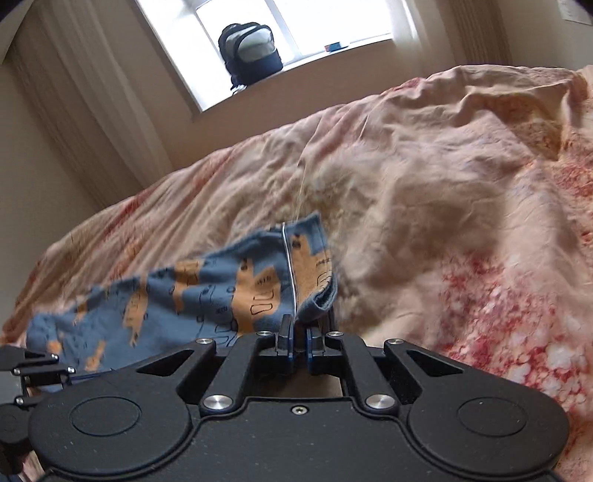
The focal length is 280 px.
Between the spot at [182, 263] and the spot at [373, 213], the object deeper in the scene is the spot at [182, 263].
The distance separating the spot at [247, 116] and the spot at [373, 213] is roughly 1.53 m.
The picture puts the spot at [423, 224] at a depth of 0.19 m.
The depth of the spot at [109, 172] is 1.67 m.
